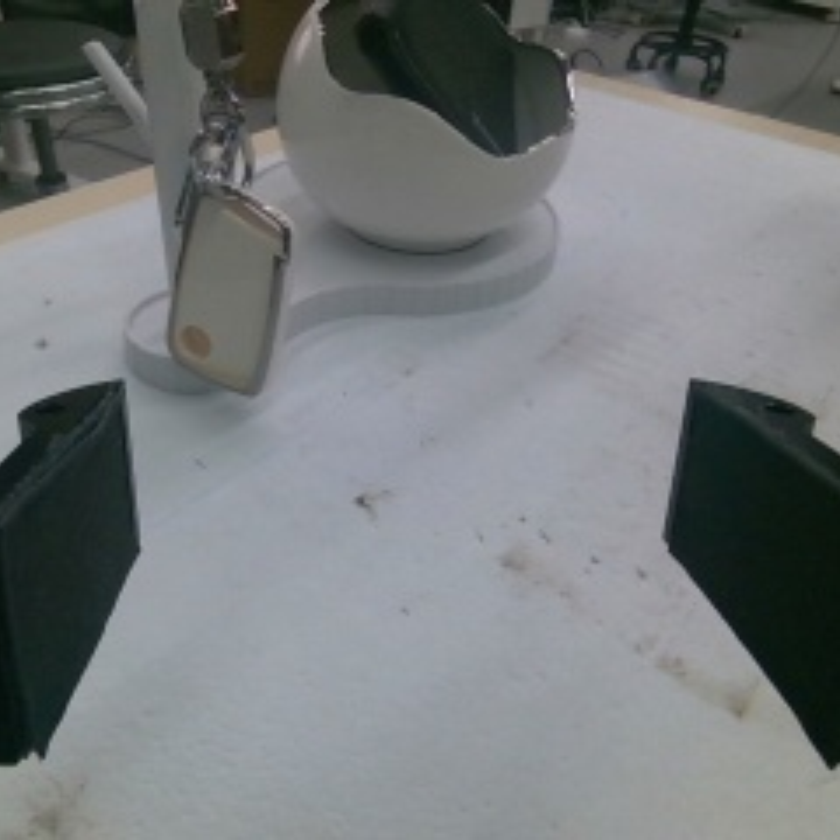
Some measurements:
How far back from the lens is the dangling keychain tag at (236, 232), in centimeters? 24.7 centimetres
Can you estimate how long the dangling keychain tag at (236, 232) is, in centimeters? 6.6 centimetres
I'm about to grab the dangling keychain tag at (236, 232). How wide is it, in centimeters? 3.8 centimetres
